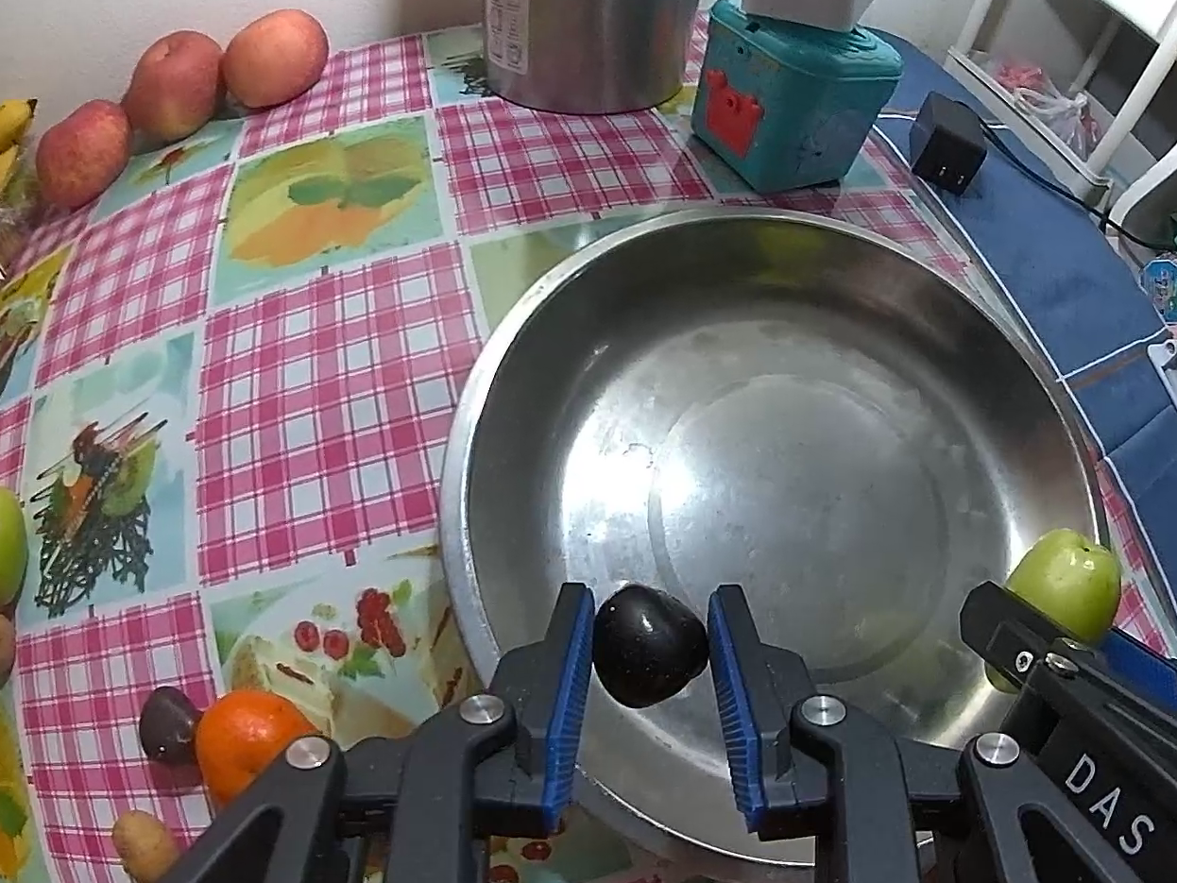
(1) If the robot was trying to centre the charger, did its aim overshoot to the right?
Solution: no
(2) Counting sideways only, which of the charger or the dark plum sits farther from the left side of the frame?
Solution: the charger
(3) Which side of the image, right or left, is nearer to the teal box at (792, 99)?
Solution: right
